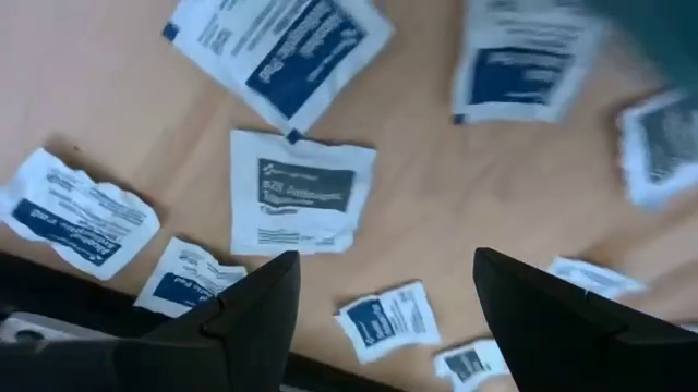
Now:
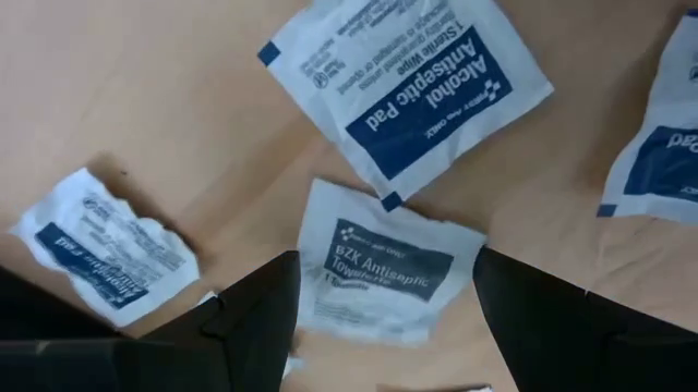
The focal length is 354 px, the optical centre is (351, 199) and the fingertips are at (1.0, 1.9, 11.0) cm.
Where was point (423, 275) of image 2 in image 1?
[336, 191]
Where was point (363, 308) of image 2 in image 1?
[297, 228]
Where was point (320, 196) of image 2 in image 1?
[239, 143]
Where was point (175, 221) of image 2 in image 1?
[129, 182]
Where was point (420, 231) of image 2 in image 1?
[324, 156]
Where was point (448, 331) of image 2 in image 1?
[369, 233]
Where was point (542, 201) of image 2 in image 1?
[411, 119]
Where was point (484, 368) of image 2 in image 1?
[408, 262]
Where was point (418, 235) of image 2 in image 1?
[323, 160]
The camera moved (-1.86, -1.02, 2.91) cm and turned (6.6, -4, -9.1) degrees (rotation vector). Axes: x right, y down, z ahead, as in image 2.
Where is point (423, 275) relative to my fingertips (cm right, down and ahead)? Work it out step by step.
Match in image 1: (336, 191)
Lens distortion: small
With the camera's turn undone = (336, 191) rotated by (-6.6, 4, 9.1) degrees = (359, 231)
Disparity in x = 359 - 423 = -64 px
Pixels from centre = 359 - 351 = 8 px
Depth = (focal length · move right - pixels from centre · move ahead) / disparity = (354 · (-1.86) - 8 · 2.91) / (-64) = (-658.44 - 23.28) / (-64) = -681.72 / (-64) = 10.7 cm
Right of the camera = (x - centre x) · depth / focal length = (423 - 351) · 10.7 / 354 = 2.2 cm
Down from the camera = (y - centre y) · depth / focal length = (275 - 199) · 10.7 / 354 = 2.3 cm
From the fingertips = (right, down, depth) - fingertips = (2.2, 2.3, 10.7) - (1.0, 1.9, 11.0) = (1.2, 0.4, -0.3) cm
Between the fingers? yes
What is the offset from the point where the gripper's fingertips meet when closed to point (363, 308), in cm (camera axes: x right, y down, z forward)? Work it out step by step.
Match in image 1: (297, 228)
Lens distortion: small
With the camera's turn undone = (297, 228) rotated by (-6.6, 4, 9.1) degrees = (314, 262)
Disparity in x = 314 - 363 = -49 px
Pixels from centre = 314 - 351 = -37 px
Depth = (focal length · move right - pixels from centre · move ahead) / disparity = (354 · (-1.86) - (-37) · 2.91) / (-49) = (-658.44 - (-107.67)) / (-49) = -550.77 / (-49) = 11.2 cm
Right of the camera = (x - centre x) · depth / focal length = (363 - 351) · 11.2 / 354 = 0.4 cm
Down from the camera = (y - centre y) · depth / focal length = (308 - 199) · 11.2 / 354 = 3.4 cm
From the fingertips = (right, down, depth) - fingertips = (0.4, 3.4, 11.2) - (1.0, 1.9, 11.0) = (-0.6, 1.5, 0.2) cm
Between the fingers? maybe
